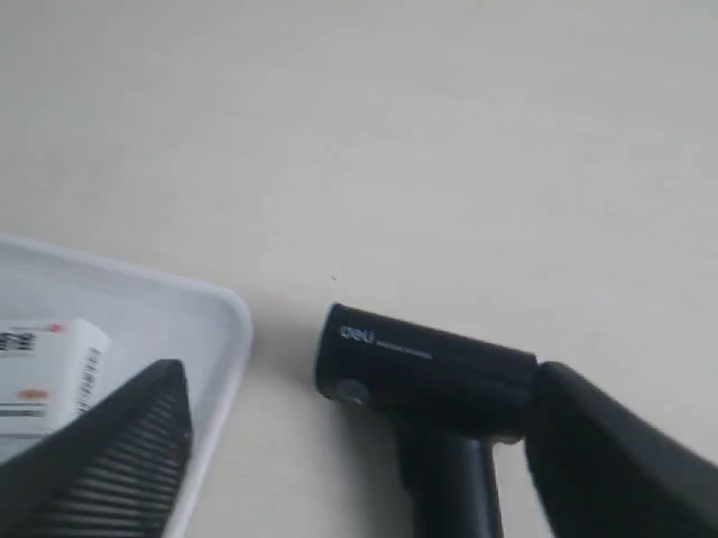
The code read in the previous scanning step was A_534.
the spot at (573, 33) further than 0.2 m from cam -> Yep
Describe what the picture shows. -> A black T-shaped handheld device lies on a pale surface beside a white tray holding white box-like items, with dark gripper fingers at the lower edges.
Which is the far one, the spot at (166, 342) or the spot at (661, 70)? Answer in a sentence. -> Between the spot at (661, 70) and the spot at (166, 342), the one that lies farther from the camera is the spot at (661, 70).
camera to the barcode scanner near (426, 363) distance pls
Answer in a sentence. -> The camera depth at the barcode scanner near (426, 363) is 0.230 m.
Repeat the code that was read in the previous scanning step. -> A_534
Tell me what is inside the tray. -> White box-like items with printed markings are in the white tray.
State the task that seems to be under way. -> Picking up the black handheld device
